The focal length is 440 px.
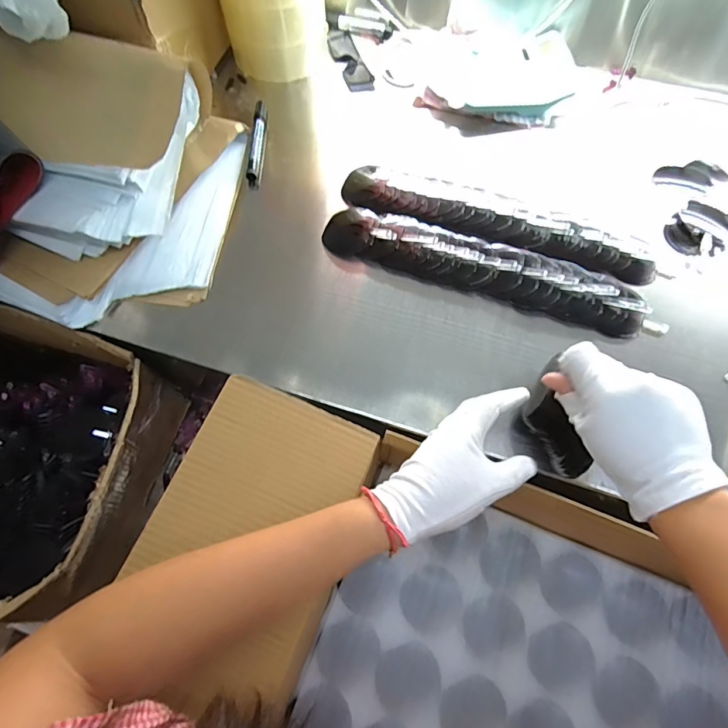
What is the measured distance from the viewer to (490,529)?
48.1 centimetres

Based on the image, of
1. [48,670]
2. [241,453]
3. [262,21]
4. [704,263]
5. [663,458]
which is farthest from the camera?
[262,21]

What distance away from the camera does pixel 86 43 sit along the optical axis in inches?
17.60

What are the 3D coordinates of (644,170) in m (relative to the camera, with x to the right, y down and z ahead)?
(0.359, -0.249, 0.560)

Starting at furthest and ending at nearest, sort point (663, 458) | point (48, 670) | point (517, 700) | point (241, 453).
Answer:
point (517, 700)
point (241, 453)
point (663, 458)
point (48, 670)

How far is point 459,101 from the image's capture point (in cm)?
57.5

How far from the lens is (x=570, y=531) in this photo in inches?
18.86

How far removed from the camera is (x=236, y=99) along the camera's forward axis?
601 mm

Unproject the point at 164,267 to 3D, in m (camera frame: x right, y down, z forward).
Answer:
(-0.218, -0.106, 0.478)

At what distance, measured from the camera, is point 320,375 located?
17.39 inches

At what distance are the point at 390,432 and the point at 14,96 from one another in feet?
1.76

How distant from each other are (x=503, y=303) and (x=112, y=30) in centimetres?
53.3

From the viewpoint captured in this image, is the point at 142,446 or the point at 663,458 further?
the point at 142,446

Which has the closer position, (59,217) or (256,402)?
(256,402)

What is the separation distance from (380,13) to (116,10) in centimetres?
38.4

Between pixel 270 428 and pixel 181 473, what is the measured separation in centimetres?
8.0

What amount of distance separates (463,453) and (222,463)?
0.20 meters

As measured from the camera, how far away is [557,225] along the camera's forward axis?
492 millimetres

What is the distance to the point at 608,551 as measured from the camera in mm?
471

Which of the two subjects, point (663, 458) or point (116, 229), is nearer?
point (663, 458)

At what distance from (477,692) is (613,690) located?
0.13 m

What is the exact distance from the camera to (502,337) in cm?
45.2

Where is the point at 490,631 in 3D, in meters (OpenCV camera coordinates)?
(0.130, 0.276, 0.450)
